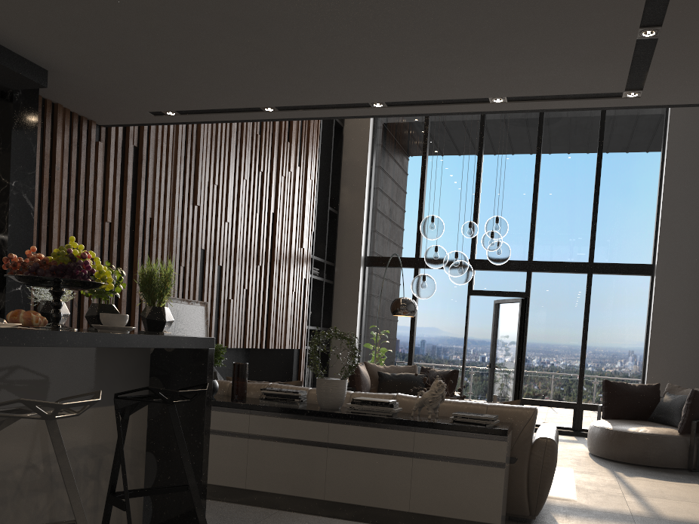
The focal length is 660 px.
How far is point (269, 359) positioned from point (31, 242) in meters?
4.60

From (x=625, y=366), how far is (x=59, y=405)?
29.6 feet

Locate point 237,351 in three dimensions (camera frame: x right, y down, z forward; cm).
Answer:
(-139, 111, 817)

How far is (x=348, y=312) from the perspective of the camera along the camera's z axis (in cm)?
1048

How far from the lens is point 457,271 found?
20.0 ft

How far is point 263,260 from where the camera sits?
7.75m

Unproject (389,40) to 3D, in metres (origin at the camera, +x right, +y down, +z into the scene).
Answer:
(0.20, -1.06, 3.43)

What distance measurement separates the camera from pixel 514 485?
4.23 m

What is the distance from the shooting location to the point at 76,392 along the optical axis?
2539 mm

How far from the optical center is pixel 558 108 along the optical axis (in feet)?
13.6

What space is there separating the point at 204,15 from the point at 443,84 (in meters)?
1.35

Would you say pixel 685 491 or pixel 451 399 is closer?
pixel 451 399

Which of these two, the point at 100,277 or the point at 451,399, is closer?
the point at 100,277

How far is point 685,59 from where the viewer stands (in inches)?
133

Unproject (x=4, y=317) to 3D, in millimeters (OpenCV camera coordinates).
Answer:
(-2112, 345, 4091)

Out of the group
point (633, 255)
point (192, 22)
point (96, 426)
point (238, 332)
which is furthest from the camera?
point (633, 255)

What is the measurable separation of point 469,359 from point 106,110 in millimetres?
24027

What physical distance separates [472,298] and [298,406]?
23.9 metres

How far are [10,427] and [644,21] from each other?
305 cm

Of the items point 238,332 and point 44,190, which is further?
point 238,332

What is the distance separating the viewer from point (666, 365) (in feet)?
29.3

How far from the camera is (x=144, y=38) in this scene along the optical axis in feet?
11.9

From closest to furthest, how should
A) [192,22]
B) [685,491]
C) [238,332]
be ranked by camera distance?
[192,22]
[685,491]
[238,332]
